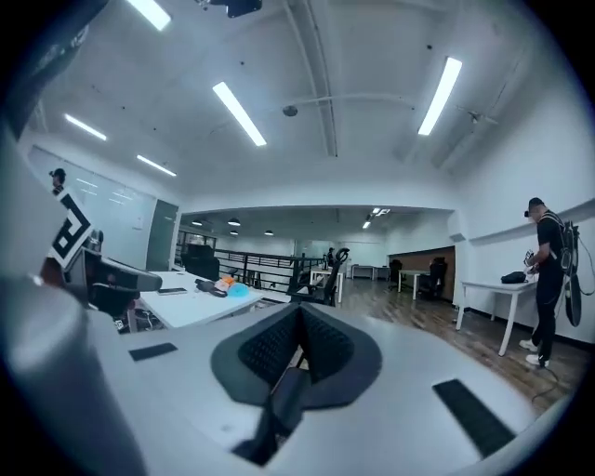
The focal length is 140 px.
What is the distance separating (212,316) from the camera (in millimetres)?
489

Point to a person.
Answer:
[548, 280]
